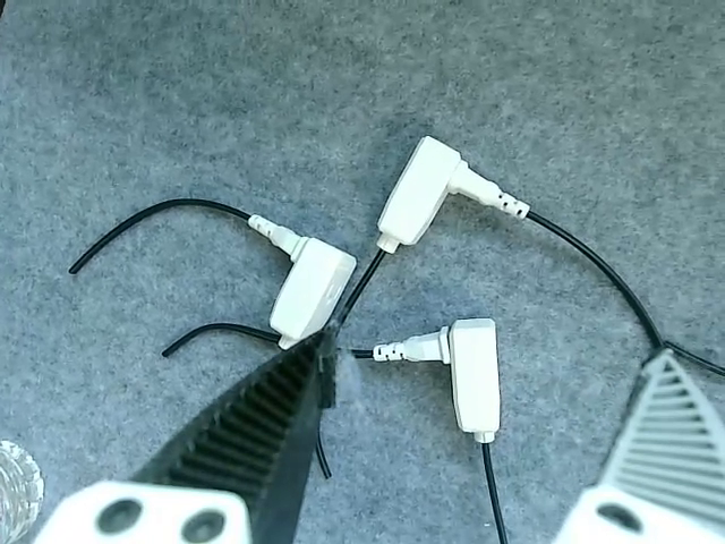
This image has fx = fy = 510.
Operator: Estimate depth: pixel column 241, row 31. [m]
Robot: 0.281 m
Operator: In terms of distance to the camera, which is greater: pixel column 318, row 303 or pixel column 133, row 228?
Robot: pixel column 133, row 228
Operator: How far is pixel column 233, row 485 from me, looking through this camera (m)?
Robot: 0.083 m
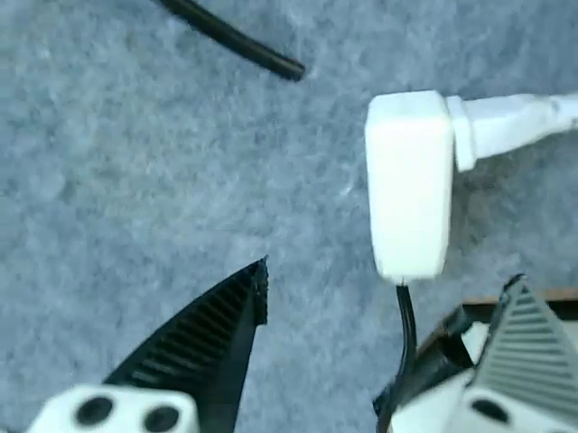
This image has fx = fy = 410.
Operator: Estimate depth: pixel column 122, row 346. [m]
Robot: 0.173 m
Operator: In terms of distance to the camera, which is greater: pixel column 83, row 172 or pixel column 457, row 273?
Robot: pixel column 457, row 273
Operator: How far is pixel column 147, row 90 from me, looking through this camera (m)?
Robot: 0.122 m
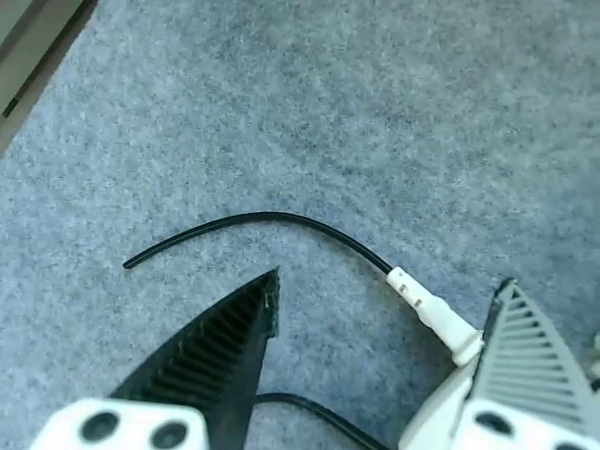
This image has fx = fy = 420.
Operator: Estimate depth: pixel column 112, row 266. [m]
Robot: 0.200 m
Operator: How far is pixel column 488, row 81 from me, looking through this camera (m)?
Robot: 0.165 m
